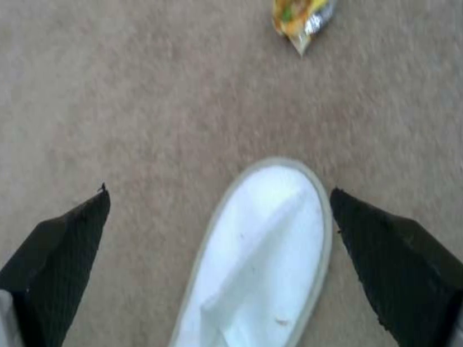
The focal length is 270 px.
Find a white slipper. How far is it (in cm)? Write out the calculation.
Position in the image: (254, 288)
Opposite edges: (197, 258), (317, 296)
Span in the image = √((317 - 197)² + (296 - 258)²) = 126 px
Physical span ≈ 11.5 cm
Depth = focal length · physical span / span in the image = 270 · 11.5 / 126 = 24.6 cm
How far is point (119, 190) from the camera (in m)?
0.34
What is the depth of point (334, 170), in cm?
25.9
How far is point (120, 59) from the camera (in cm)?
41.4
